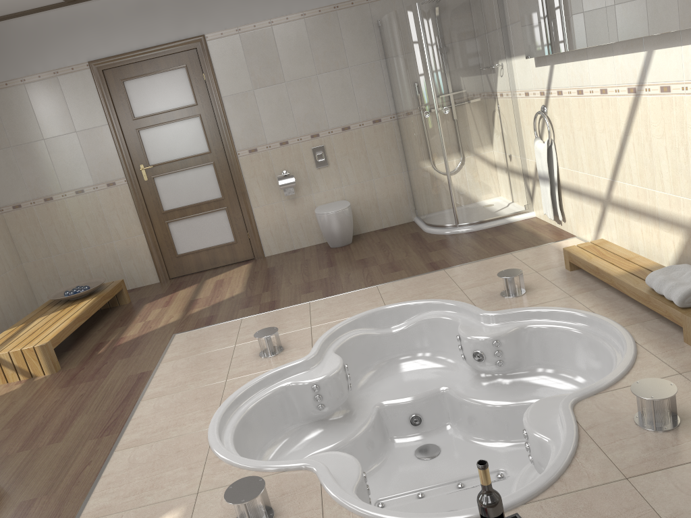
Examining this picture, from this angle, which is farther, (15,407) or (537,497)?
(15,407)

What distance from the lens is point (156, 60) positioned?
543 cm

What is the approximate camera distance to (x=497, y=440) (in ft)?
10.8

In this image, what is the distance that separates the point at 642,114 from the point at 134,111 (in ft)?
14.1

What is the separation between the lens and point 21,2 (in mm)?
4732

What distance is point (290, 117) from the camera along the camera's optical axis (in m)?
5.63

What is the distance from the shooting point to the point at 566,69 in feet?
12.8

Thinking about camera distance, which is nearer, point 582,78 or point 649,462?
point 649,462

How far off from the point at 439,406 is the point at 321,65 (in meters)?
3.42

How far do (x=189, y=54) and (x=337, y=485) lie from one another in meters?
4.44

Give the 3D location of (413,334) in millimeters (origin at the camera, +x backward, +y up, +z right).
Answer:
(-3801, -478, 431)

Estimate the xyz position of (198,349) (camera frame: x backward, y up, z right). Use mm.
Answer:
(-3919, -590, -961)

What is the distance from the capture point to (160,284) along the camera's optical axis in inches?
229

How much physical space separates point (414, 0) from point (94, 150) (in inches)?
128

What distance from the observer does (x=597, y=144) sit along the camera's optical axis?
373cm

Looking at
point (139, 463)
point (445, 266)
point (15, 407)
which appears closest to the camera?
point (139, 463)

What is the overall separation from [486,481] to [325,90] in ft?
14.9

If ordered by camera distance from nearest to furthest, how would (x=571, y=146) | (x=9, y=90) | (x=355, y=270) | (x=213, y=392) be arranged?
(x=213, y=392)
(x=571, y=146)
(x=355, y=270)
(x=9, y=90)

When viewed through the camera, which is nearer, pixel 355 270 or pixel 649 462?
pixel 649 462

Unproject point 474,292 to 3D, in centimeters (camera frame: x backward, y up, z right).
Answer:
(-378, -21, 81)

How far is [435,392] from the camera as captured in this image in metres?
3.52

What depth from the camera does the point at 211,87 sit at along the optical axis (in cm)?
550

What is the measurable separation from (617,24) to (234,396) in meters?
2.73
